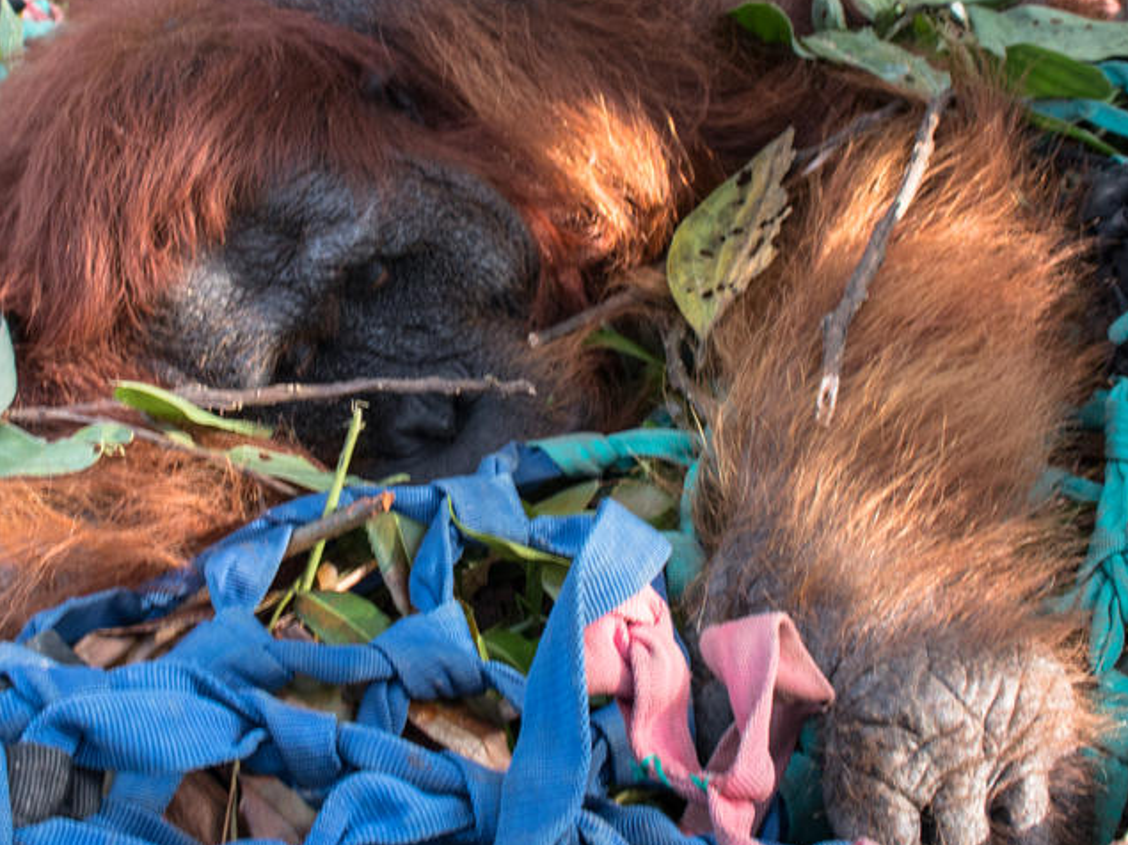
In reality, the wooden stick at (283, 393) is 0.009 m wide.
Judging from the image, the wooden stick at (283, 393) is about 0.258 m long.
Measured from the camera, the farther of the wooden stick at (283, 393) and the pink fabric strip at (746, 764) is the wooden stick.
